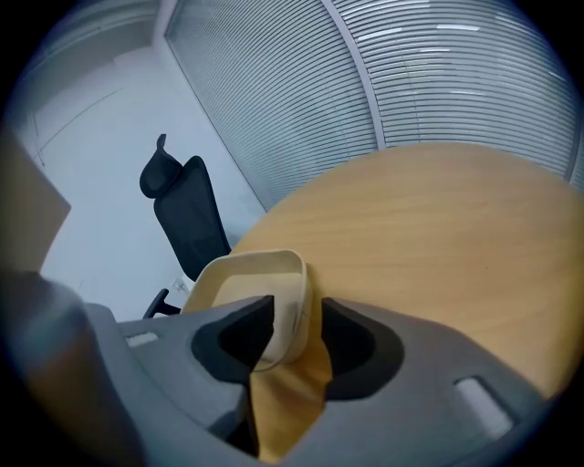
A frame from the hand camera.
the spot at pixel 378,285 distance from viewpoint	139 millimetres
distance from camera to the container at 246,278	183 millimetres
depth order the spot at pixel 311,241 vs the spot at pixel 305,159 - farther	the spot at pixel 305,159
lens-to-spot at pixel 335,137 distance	623 millimetres
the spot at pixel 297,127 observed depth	683 millimetres
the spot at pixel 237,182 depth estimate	1257 millimetres
